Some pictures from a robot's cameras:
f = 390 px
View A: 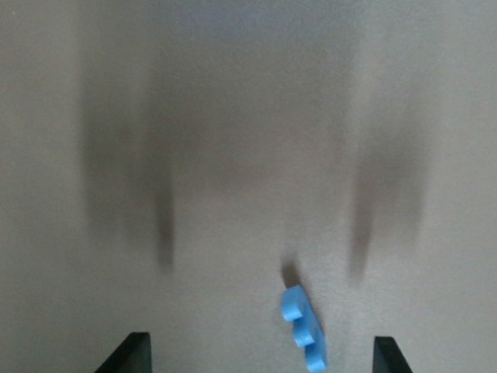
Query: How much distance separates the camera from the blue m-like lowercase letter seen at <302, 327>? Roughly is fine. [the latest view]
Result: The blue m-like lowercase letter seen at <302, 327> sits about 18 centimeters away.
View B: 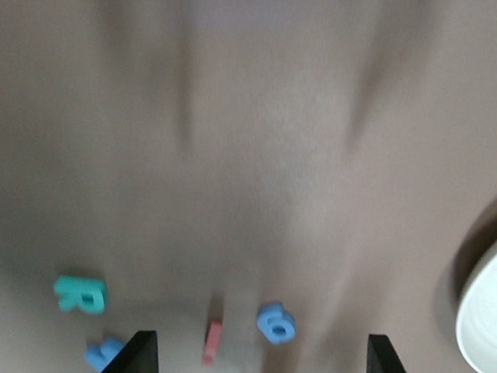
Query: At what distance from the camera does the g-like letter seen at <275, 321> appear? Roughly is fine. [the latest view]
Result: Its depth is about 29 centimeters.
